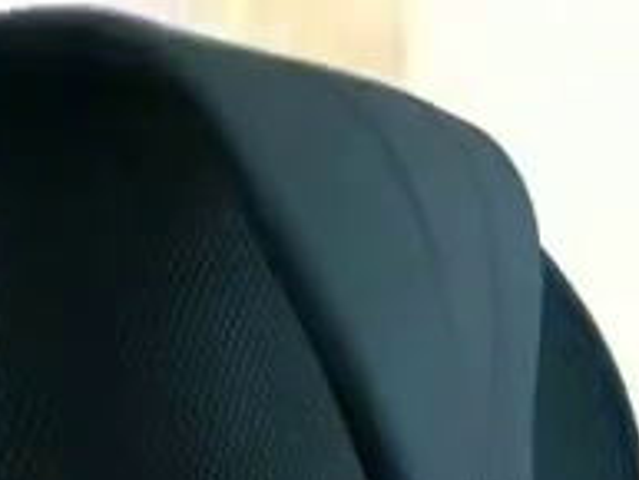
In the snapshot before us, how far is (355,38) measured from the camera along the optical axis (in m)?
0.29

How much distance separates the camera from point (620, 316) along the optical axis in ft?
1.10

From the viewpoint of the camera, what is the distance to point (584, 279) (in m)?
0.33

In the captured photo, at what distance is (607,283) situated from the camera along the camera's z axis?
334 millimetres

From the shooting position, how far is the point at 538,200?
0.32 metres

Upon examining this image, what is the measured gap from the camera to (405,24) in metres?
0.30

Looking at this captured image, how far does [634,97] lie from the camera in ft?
1.23
